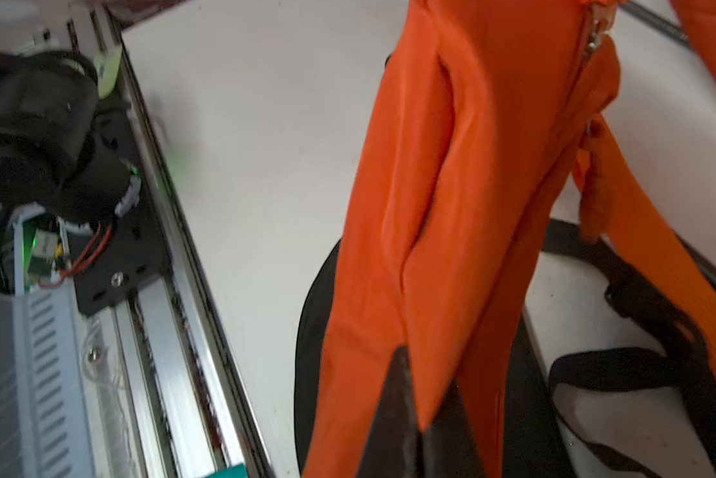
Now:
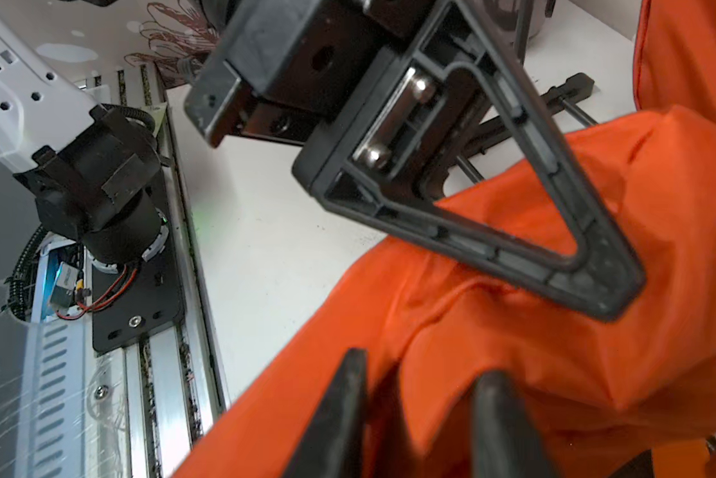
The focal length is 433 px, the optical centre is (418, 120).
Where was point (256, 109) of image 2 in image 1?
moved
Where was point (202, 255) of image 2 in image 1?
[182, 199]
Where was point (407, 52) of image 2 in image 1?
moved
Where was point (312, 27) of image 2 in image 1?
moved
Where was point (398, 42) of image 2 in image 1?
moved
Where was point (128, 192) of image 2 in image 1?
[71, 146]
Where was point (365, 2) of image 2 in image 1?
moved
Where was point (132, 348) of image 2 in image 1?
[120, 306]
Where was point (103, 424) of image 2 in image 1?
[102, 385]
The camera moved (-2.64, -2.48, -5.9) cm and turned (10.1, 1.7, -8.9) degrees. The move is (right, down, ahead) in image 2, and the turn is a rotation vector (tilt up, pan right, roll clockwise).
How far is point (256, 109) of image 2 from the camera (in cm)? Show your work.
Same point in image 1: it moved, so can't triangulate
Depth by eye ≈ 10.8 cm
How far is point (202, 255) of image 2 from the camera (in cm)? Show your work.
Same point in image 1: (182, 199)
Lens distortion: small, but non-square pixels can throw off triangulation
Depth by eye ≈ 44.4 cm
